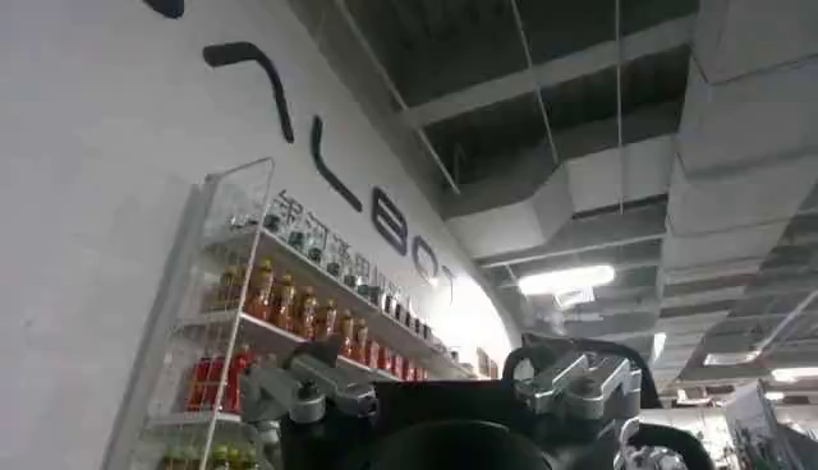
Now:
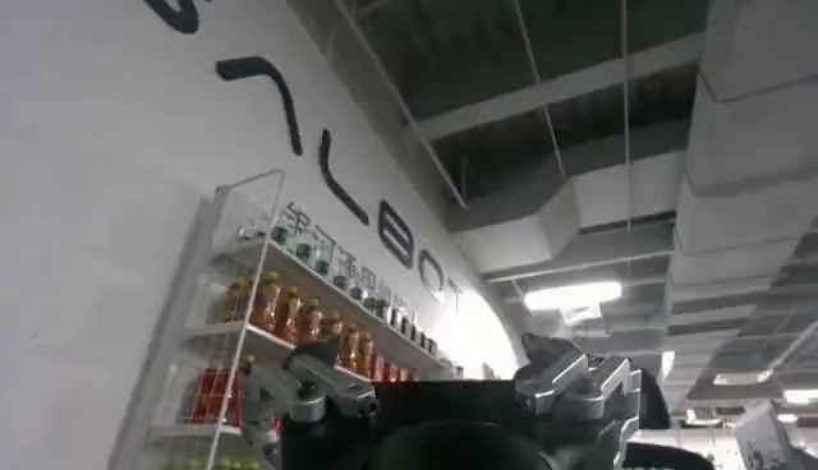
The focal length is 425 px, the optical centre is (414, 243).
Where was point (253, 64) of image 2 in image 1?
[242, 50]
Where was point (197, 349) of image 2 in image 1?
[192, 337]
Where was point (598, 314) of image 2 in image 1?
[591, 298]
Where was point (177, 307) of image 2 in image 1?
[170, 296]
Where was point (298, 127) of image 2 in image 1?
[289, 114]
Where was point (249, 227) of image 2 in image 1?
[241, 216]
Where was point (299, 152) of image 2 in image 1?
[290, 140]
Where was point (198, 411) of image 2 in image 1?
[194, 400]
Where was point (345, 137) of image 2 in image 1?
[336, 123]
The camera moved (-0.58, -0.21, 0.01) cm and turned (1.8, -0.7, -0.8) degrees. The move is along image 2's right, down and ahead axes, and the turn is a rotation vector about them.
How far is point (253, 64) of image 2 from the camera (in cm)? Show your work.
In image 1: (242, 50)
Lens distortion: small
Without the rotation = (242, 50) rotated by (-1.8, 0.7, 0.8) degrees = (253, 64)
Shift in x = 253 - 253 = 0 px, too small to triangulate
Depth by eye ≈ 229.4 cm
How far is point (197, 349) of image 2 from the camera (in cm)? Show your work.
In image 1: (192, 337)
Lens distortion: small
Without the rotation = (192, 337) rotated by (-1.8, 0.7, 0.8) degrees = (196, 347)
Shift in y = 347 - 349 = -2 px, too small to triangulate
Depth by eye ≈ 149.3 cm
